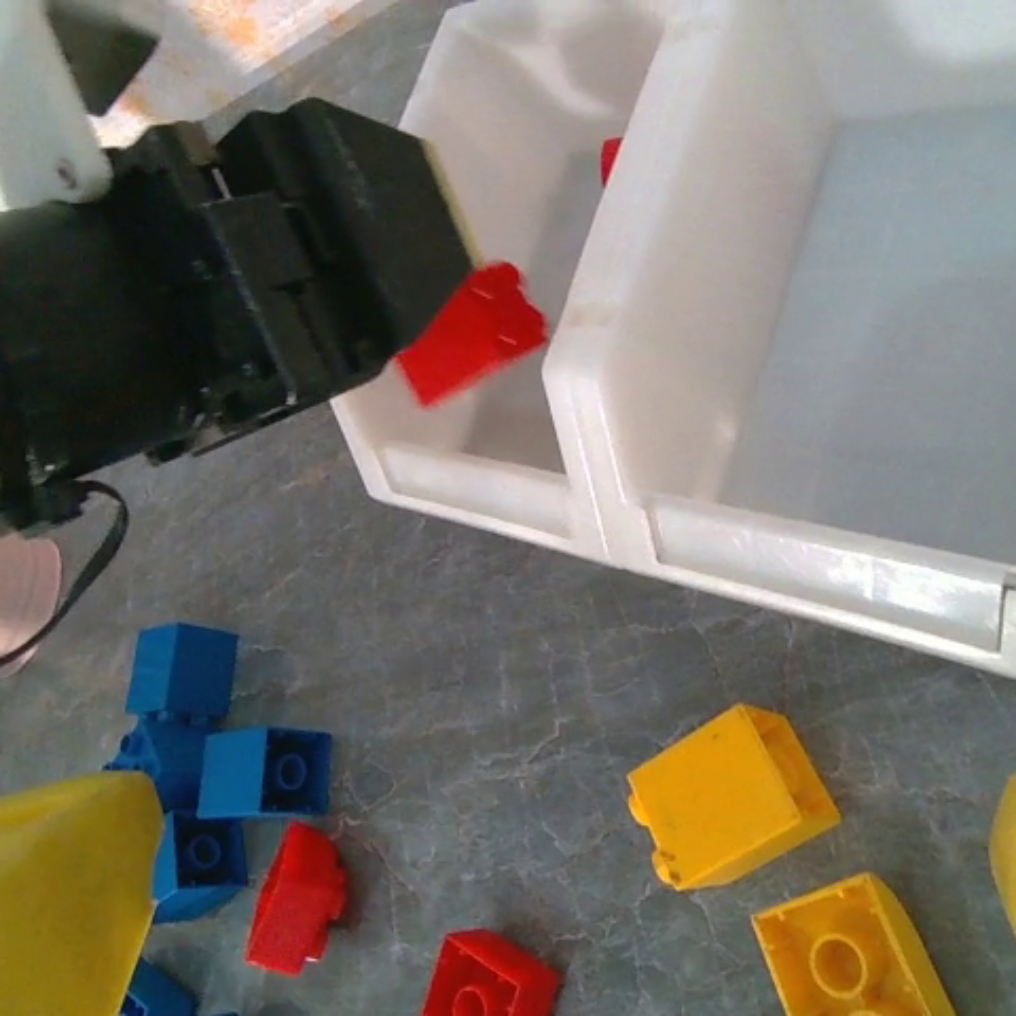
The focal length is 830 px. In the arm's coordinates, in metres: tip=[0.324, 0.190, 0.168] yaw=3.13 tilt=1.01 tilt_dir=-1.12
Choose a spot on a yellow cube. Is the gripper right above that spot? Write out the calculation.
Yellow cube: at (733, 794)
Where the gripper would land: (923, 836)
Error right in the image ~ -0.036 m
Error up in the image ~ 0.010 m
Image right, in the arm's axes = (cos(yaw), sin(yaw)) = (cos(3.13), sin(3.13)) = (-1.000, 0.012)
Image up, in the arm's axes = (-sin(yaw), cos(yaw)) = (-0.012, -1.000)
Move = error right * image right + error up * image up = -0.036 * (-1.000, 0.012) + 0.010 * (-0.012, -1.000) = (0.036, -0.010) m
Target = tip + move = (0.324, 0.190) + (0.036, -0.010) = (0.360, 0.180) m
Distance to move = sqrt(0.036**2 + (-0.010)**2) = 0.037 m
Lined up (within 0.02 m)? 0.037 >= 0.02, so no
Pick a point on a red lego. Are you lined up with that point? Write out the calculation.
Red lego: at (490, 974)
Where the gripper would land: (923, 836)
Error right in the image ~ -0.125 m
Error up in the image ~ -0.036 m
Image right, in the arm's axes = (cos(yaw), sin(yaw)) = (cos(3.13), sin(3.13)) = (-1.000, 0.012)
Image up, in the arm's axes = (-sin(yaw), cos(yaw)) = (-0.012, -1.000)
Move = error right * image right + error up * image up = -0.125 * (-1.000, 0.012) + (-0.036) * (-0.012, -1.000) = (0.125, 0.034) m
Target = tip + move = (0.324, 0.190) + (0.125, 0.034) = (0.449, 0.224) m
Distance to move = sqrt(0.125**2 + 0.034**2) = 0.130 m
Lined up (within 0.02 m)? 0.130 >= 0.02, so no
